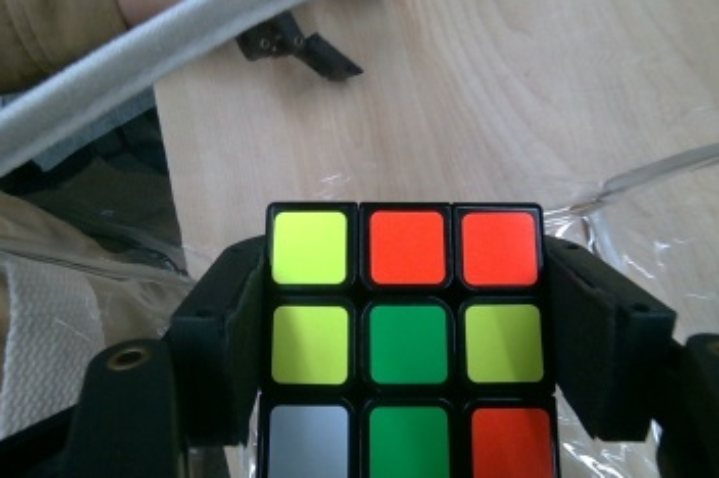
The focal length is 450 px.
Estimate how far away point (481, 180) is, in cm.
28.4
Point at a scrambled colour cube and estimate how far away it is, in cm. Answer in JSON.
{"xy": [409, 336], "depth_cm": 8.6}
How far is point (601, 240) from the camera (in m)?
0.274
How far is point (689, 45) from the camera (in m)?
0.291
